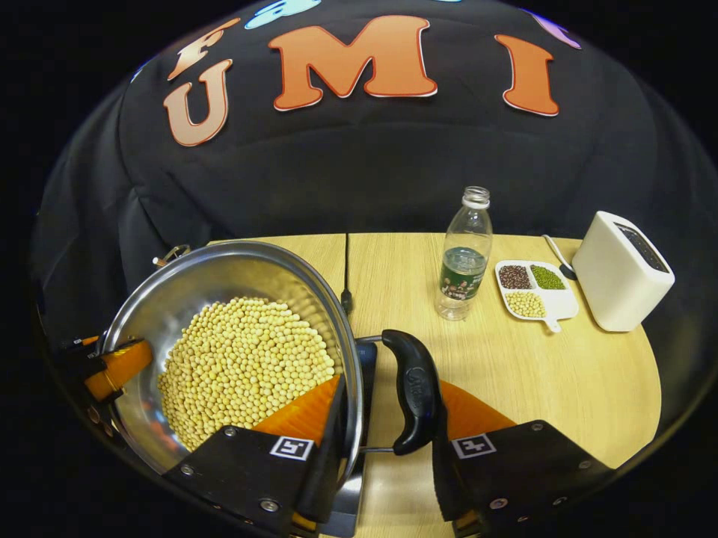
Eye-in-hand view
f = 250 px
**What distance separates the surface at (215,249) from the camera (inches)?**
8 inches

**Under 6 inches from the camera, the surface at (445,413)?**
yes

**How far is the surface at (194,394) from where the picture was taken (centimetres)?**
16 centimetres

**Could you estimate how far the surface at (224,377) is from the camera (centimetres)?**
17 centimetres

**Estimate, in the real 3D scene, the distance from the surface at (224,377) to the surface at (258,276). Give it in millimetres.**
115 millimetres

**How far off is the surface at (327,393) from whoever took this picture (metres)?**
0.12 metres

